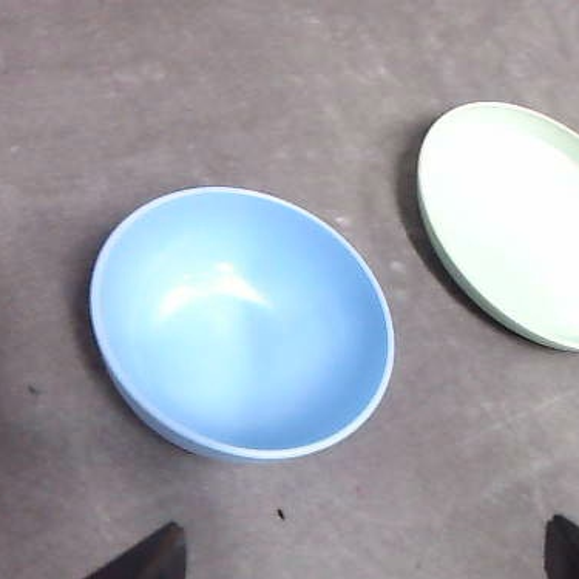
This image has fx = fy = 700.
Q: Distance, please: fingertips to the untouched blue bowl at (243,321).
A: 0.255 m
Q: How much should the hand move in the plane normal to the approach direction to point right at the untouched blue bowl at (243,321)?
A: 0.066 m left, then 0.032 m down
